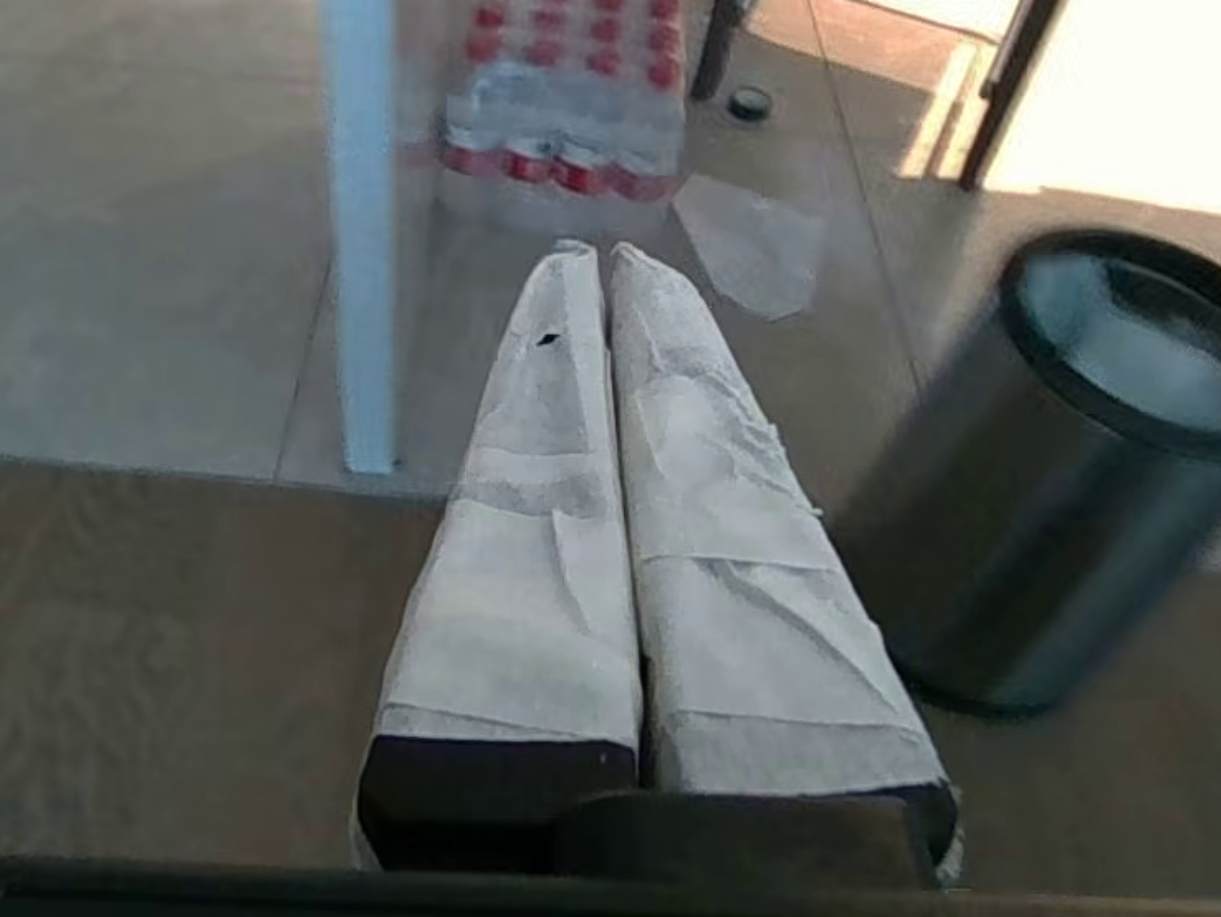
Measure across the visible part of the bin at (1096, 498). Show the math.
Physical size ≈ 20.0 cm
Opposite edges: (949, 360), (1179, 575)
Size in the image = √((1179 - 949)² + (575 - 360)²) = 315 px
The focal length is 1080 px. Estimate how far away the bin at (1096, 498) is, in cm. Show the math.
Distance = focal length · physical size / size in the image = 1080 · 20.0 / 315 = 68.6 cm
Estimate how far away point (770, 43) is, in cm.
150.8
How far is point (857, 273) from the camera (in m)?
1.191
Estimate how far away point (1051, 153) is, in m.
1.381
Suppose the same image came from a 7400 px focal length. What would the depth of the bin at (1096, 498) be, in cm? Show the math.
Distance = focal length · physical size / size in the image = 7400 · 20.0 / 315 = 469.8 cm
